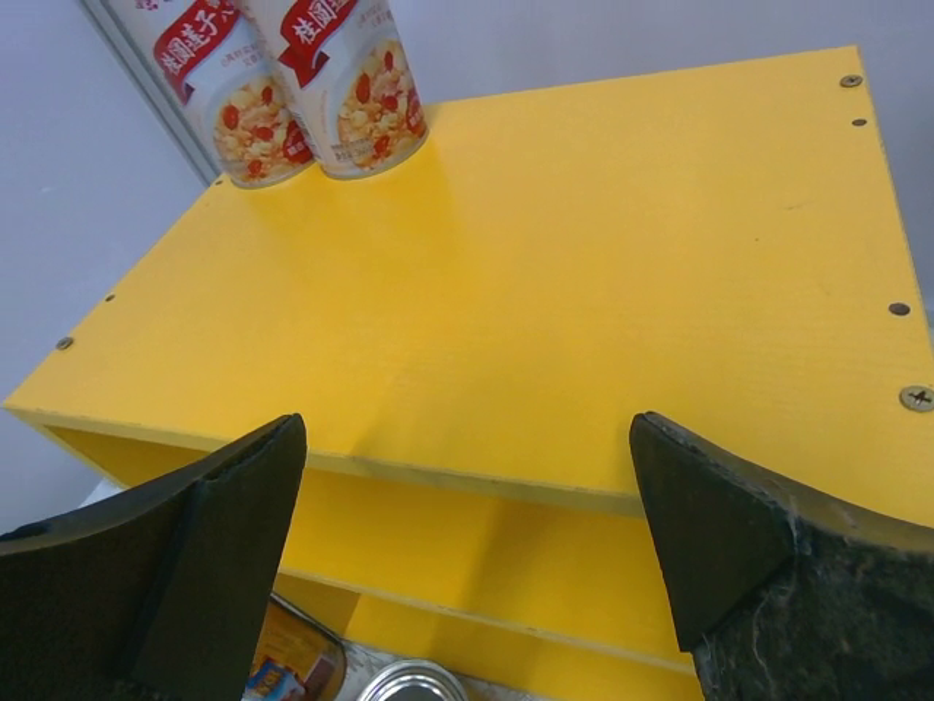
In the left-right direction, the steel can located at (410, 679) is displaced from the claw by 3.8 centimetres left.
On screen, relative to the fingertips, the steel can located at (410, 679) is lower.
